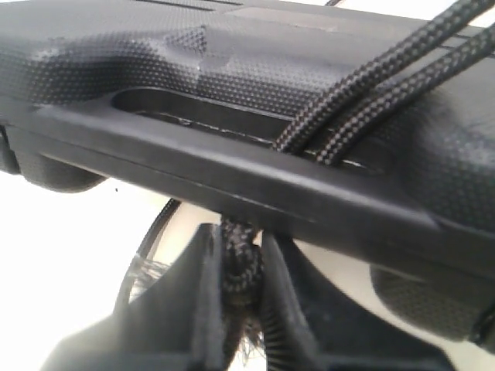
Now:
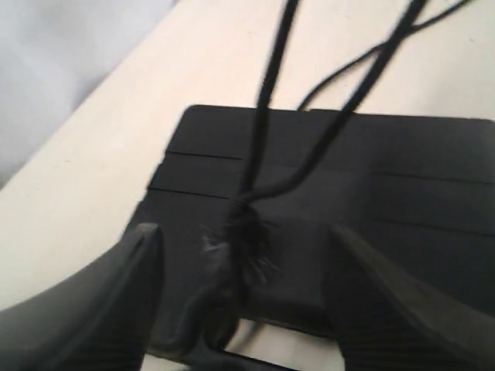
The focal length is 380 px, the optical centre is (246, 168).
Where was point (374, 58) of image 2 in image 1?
out of view
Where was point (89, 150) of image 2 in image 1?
hidden
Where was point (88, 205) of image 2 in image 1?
hidden
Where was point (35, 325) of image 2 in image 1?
on the gripper
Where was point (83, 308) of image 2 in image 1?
on the gripper
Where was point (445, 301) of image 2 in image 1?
on the gripper
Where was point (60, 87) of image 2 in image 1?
out of view
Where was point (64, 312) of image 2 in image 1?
on the gripper
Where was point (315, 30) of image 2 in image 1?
out of view
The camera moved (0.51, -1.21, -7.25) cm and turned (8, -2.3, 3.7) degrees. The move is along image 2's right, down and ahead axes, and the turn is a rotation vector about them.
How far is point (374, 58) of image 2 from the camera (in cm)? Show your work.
In image 1: out of view, so can't triangulate
Depth by eye ≈ 42.2 cm
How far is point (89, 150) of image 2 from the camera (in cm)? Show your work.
In image 1: hidden, so can't triangulate
Depth by eye ≈ 45.6 cm
